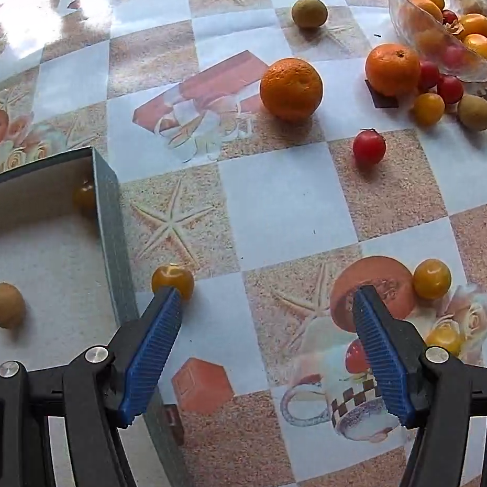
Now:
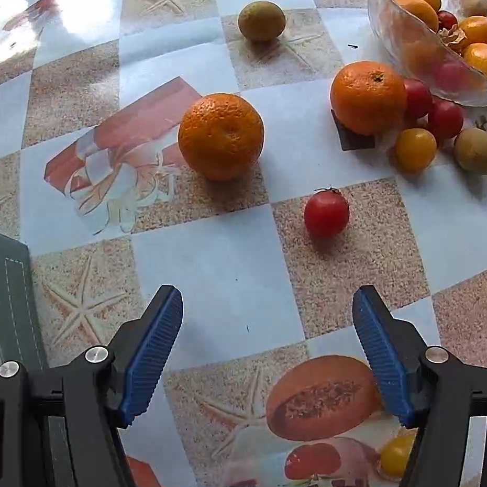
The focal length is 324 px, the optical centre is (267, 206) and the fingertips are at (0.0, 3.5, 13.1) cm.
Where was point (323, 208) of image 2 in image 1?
[367, 142]
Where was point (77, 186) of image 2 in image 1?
[166, 127]
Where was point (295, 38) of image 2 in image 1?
[334, 27]
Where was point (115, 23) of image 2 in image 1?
[185, 7]
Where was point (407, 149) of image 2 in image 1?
[422, 107]
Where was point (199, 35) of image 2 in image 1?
[259, 21]
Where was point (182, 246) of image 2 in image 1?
[260, 170]
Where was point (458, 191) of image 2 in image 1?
[462, 142]
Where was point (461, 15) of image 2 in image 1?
[460, 13]
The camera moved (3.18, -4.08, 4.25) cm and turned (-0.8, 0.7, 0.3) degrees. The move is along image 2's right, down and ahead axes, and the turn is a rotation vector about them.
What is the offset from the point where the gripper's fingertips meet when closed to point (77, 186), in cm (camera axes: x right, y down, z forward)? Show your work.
Match in image 1: (166, 127)
Lens distortion: too large to triangulate
Estimated depth ≈ 14.2 cm
Right of the camera ≈ -9.5 cm
Down from the camera ≈ -1.0 cm
Offset = (right, down, depth) - fingertips = (-9.5, -1.0, 14.2) - (0.0, 3.5, 13.1) = (-9.5, -4.5, 1.1) cm
Between the fingers? no
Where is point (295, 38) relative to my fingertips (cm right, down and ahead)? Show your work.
Match in image 1: (334, 27)
Lens distortion: too large to triangulate
Estimated depth ≈ 17.8 cm
Right of the camera ≈ 1.7 cm
Down from the camera ≈ -10.3 cm
Offset = (right, down, depth) - fingertips = (1.7, -10.3, 17.8) - (0.0, 3.5, 13.1) = (1.7, -13.8, 4.7) cm
Between the fingers? no
